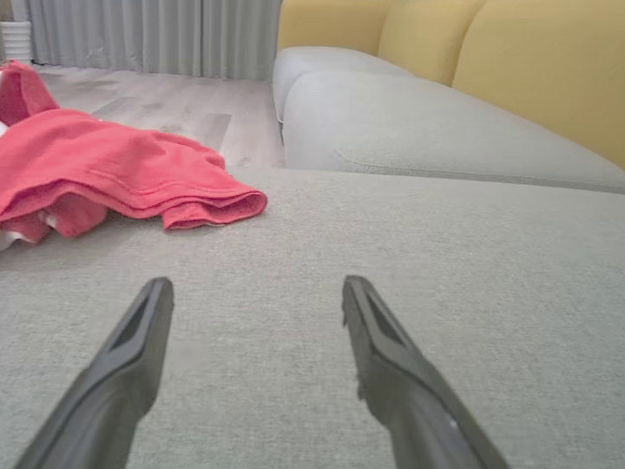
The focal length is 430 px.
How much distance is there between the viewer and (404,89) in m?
1.231

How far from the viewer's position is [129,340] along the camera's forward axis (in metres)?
0.079

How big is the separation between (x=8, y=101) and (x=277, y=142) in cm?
170.2

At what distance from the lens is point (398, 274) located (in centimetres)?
29.1

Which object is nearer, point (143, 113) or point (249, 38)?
point (143, 113)

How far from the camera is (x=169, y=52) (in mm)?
3490

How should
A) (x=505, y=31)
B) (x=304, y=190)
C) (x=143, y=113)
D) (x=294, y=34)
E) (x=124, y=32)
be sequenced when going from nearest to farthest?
(x=304, y=190) < (x=505, y=31) < (x=143, y=113) < (x=294, y=34) < (x=124, y=32)

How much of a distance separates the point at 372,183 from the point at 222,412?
321 mm

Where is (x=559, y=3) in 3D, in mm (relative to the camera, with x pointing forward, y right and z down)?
(1163, 622, -586)

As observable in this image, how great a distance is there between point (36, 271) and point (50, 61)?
4.055 metres

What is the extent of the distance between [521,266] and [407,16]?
90.45 inches

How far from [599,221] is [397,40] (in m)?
2.231

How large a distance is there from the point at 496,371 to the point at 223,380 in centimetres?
14.2

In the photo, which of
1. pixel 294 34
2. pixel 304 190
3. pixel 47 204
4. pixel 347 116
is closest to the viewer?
pixel 47 204

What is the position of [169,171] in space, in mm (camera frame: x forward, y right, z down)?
(327, -113, -50)

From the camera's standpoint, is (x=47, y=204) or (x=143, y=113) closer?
(x=47, y=204)

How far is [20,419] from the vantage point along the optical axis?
16.5 centimetres

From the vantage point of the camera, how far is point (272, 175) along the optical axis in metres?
0.450

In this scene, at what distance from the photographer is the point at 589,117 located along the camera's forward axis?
978 mm

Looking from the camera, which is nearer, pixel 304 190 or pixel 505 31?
pixel 304 190

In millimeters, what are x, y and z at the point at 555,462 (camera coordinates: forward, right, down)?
(193, 107, 101)

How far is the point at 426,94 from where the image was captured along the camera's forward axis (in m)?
1.189

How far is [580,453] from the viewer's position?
0.653 ft
